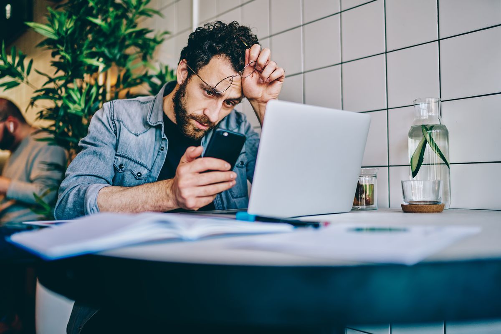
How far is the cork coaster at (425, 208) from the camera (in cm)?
97.4
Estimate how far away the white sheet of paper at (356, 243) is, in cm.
40.1
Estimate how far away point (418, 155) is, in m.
1.092
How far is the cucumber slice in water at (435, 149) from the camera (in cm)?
108.3
